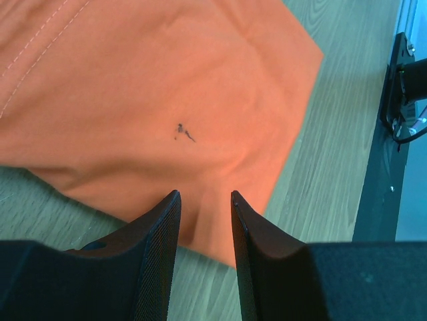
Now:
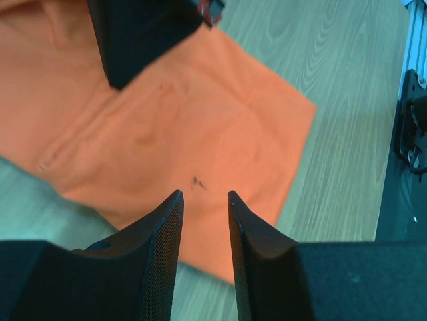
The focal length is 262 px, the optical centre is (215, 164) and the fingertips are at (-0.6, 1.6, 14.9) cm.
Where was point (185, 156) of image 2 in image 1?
[169, 94]
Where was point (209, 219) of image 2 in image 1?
[195, 182]
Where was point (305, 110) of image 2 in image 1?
[312, 55]
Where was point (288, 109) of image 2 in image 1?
[295, 51]
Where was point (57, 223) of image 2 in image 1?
out of view
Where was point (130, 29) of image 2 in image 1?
out of view
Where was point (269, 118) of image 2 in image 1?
[272, 58]
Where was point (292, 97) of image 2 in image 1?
[299, 37]
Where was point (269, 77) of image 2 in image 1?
[275, 7]
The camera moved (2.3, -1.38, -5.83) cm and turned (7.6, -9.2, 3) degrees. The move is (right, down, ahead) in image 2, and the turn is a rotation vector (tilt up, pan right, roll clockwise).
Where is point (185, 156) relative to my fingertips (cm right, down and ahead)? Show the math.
Match in image 1: (169, 94)
Lens distortion: small
Corrected for the turn = (169, 94) rotated by (-7.6, 9.2, -3) degrees = (210, 132)
Shift in x = 210 - 185 = 25 px
Pixels from centre = 210 - 215 = -5 px
Depth = (focal length · move right - pixels from centre · move ahead) / shift = (262 · 2.3 - (-5) · (-5.83)) / 25 = (602.6 - 29.15) / 25 = 573.45 / 25 = 22.9 cm
Right of the camera = (x - centre x) · depth / focal length = (185 - 215) · 22.9 / 262 = -2.6 cm
Down from the camera = (y - centre y) · depth / focal length = (156 - 164) · 22.9 / 262 = -0.7 cm
From the fingertips = (right, down, depth) - fingertips = (-2.6, -0.7, 22.9) - (-0.6, 1.6, 14.9) = (-2.0, -2.3, 8.0) cm
Between the fingers? no
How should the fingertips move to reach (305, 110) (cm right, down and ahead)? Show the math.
Match in image 1: (312, 55)
Lens distortion: small
Corrected for the turn = (312, 55) rotated by (-7.6, 9.2, -3) degrees = (352, 82)
Shift in x = 352 - 305 = 47 px
Pixels from centre = 352 - 215 = 137 px
Depth = (focal length · move right - pixels from centre · move ahead) / shift = (262 · 2.3 - 137 · (-5.83)) / 47 = (602.6 - (-798.71)) / 47 = 1401.31 / 47 = 29.8 cm
Right of the camera = (x - centre x) · depth / focal length = (305 - 215) · 29.8 / 262 = 10.2 cm
Down from the camera = (y - centre y) · depth / focal length = (110 - 164) · 29.8 / 262 = -6.1 cm
From the fingertips = (right, down, depth) - fingertips = (10.2, -6.1, 29.8) - (-0.6, 1.6, 14.9) = (10.8, -7.7, 14.9) cm
Between the fingers? no
